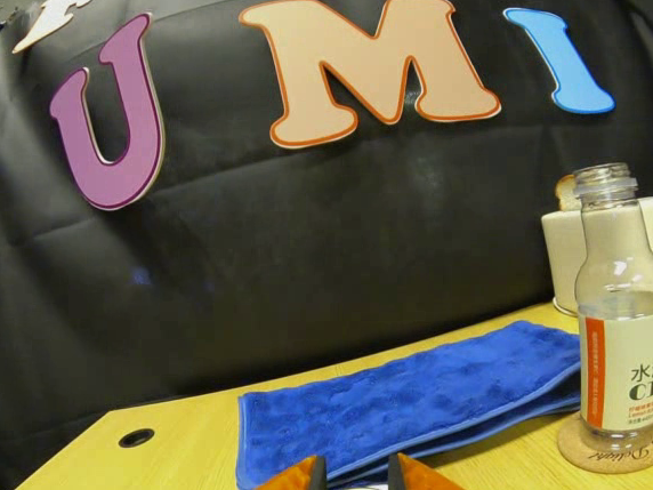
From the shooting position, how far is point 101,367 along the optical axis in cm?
47.8

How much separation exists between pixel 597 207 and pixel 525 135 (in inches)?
16.14

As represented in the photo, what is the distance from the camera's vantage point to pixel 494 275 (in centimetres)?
50.4

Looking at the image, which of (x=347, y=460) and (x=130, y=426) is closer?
(x=347, y=460)

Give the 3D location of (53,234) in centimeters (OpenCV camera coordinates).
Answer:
(-43.9, -4.1, 46.8)

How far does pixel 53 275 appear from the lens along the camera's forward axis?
0.469 meters

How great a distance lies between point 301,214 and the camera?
0.488m

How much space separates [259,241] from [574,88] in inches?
24.13

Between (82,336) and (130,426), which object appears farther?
(82,336)

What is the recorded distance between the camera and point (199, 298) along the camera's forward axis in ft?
1.595

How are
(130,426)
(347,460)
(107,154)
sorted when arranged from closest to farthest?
(347,460), (130,426), (107,154)

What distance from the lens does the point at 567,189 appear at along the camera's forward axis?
0.397m

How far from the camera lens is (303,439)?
0.819ft

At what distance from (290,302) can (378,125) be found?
1.001 ft

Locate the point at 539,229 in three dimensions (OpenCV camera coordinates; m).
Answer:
(0.328, -0.040, 0.501)

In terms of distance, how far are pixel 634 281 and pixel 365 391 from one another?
24.7 centimetres

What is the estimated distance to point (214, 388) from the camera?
0.499 meters
